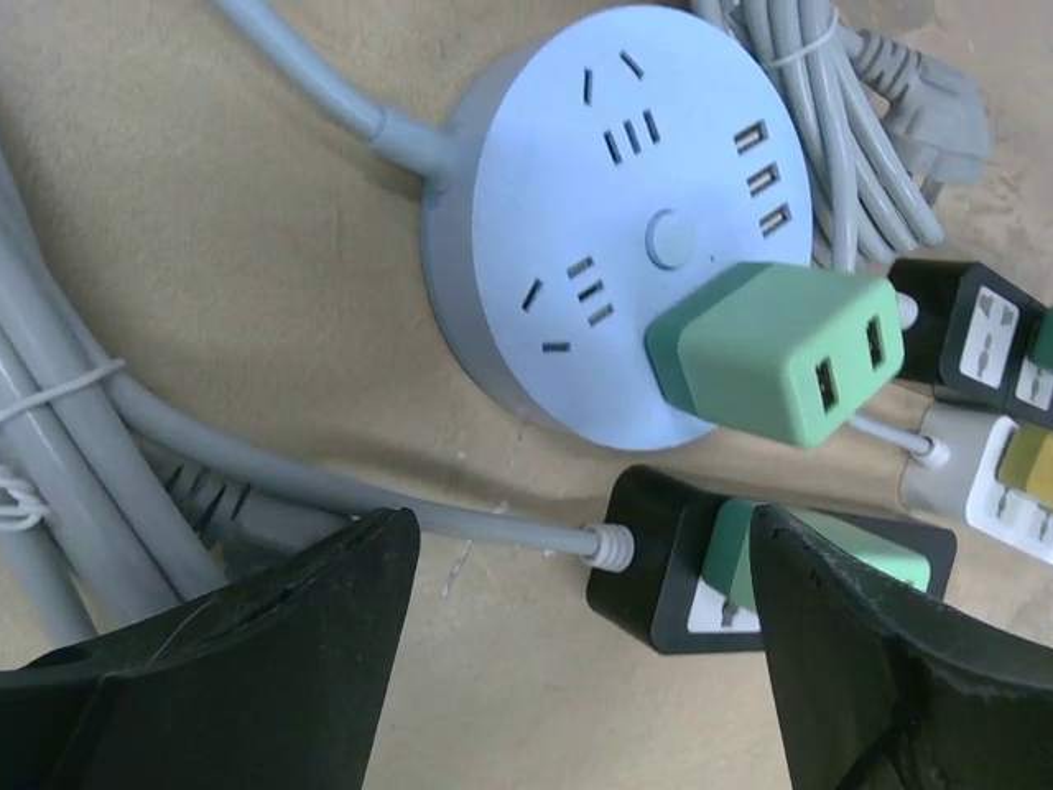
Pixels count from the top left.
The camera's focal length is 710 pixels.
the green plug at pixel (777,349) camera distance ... 145 millimetres
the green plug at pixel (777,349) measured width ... 60 millimetres
